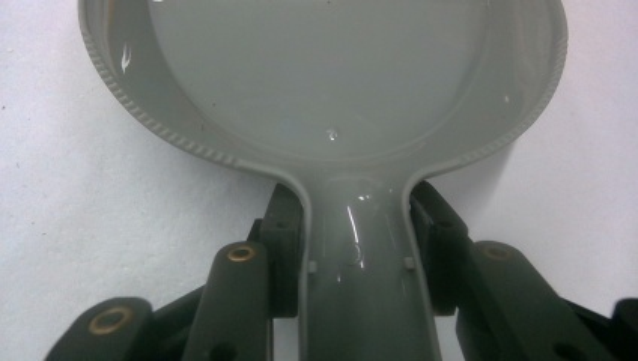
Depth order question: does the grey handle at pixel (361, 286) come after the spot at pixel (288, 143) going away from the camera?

No.

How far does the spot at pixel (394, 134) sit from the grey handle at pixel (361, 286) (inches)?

About 3 inches.

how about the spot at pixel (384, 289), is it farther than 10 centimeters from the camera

No.

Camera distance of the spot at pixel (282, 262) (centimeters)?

About 7 centimeters.

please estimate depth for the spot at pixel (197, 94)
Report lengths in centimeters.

About 14 centimeters.

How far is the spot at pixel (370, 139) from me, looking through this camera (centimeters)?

About 13 centimeters.

